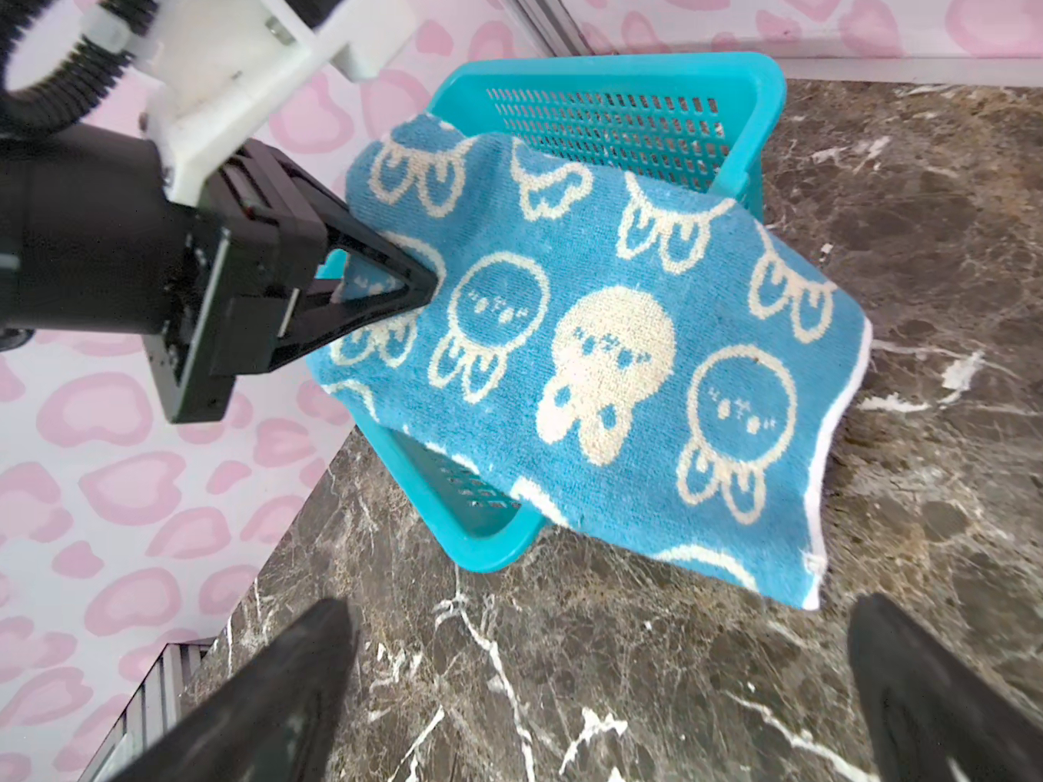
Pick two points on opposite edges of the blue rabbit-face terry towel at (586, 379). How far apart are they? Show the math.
Actual size ≈ 13.4 cm
Endpoints: (542, 510), (654, 180)
Size in pixels = √((654 − 542)² + (510 − 180)²) = 348 px
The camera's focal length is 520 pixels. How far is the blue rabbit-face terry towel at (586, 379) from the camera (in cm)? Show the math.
Depth = focal length × actual size ÷ size in pixels = 520 × 13.4 ÷ 348 = 20.0 cm
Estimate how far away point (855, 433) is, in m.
0.256
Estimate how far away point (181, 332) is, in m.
0.150
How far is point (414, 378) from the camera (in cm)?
23.4
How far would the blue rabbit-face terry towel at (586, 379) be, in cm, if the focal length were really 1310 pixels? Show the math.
Depth = focal length × actual size ÷ size in pixels = 1310 × 13.4 ÷ 348 = 50.4 cm
